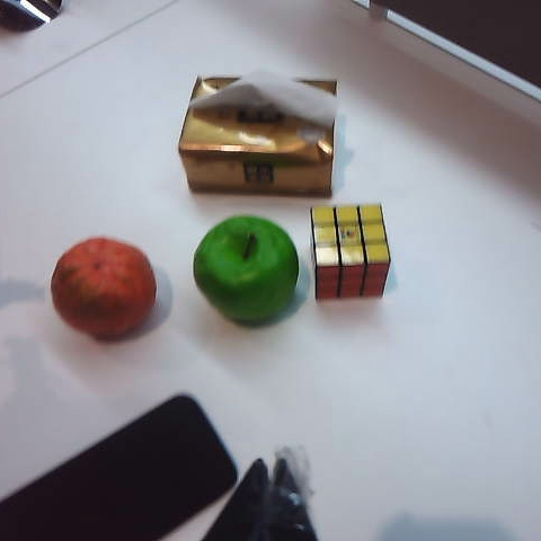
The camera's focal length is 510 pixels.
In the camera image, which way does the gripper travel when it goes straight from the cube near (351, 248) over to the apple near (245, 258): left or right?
Left.
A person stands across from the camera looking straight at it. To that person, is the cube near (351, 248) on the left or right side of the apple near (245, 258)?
Left.
